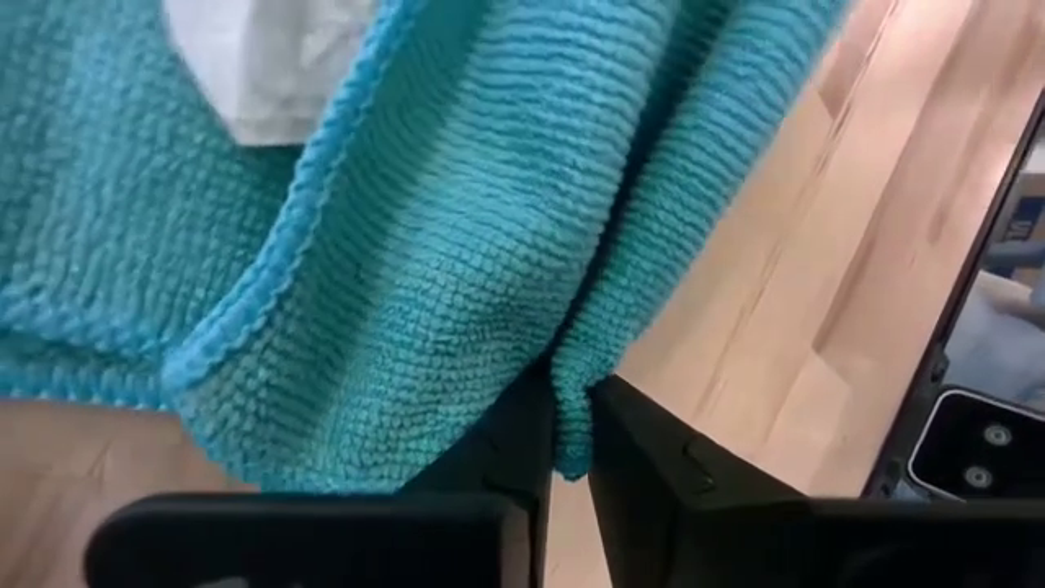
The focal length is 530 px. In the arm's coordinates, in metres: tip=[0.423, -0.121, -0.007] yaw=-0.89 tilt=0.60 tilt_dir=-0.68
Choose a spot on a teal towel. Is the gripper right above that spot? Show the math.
Teal towel: at (311, 294)
Where the gripper would land: (549, 377)
Gap right in the image ~ -0.048 m
Gap up in the image ~ 0.026 m
Image right, in the arm's axes = (cos(yaw), sin(yaw)) = (cos(-0.89), sin(-0.89)) = (0.629, -0.777)
Image up, in the arm's axes = (-sin(yaw), cos(yaw)) = (0.777, 0.629)
Move = gap right * image right + gap up * image up = -0.048 * (0.629, -0.777) + 0.026 * (0.777, 0.629) = (-0.010, 0.054) m
Goal = tip + move = (0.423, -0.121) + (-0.010, 0.054) = (0.413, -0.067) m
Length of the move = sqrt((-0.010)**2 + 0.054**2) = 0.055 m
Lined up (within 0.02 m)? 0.055 >= 0.02, so no
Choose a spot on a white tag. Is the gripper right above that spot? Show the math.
White tag: at (266, 49)
Where the gripper would land: (549, 377)
Gap right in the image ~ -0.051 m
Gap up in the image ~ 0.061 m
Image right, in the arm's axes = (cos(yaw), sin(yaw)) = (cos(-0.89), sin(-0.89)) = (0.629, -0.777)
Image up, in the arm's axes = (-sin(yaw), cos(yaw)) = (0.777, 0.629)
Move = gap right * image right + gap up * image up = -0.051 * (0.629, -0.777) + 0.061 * (0.777, 0.629) = (0.015, 0.078) m
Goal = tip + move = (0.423, -0.121) + (0.015, 0.078) = (0.438, -0.043) m
Length of the move = sqrt(0.015**2 + 0.078**2) = 0.079 m
Lined up (within 0.02 m)? 0.079 >= 0.02, so no
